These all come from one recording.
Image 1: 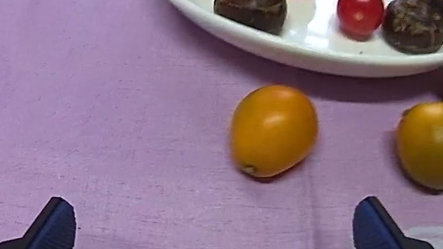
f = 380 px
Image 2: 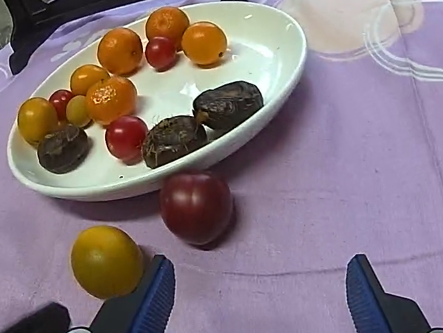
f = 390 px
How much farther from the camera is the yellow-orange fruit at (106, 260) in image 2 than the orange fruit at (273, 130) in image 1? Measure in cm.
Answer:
2.6 centimeters
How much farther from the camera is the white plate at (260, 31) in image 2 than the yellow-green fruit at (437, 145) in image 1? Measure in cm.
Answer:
19.2 centimeters
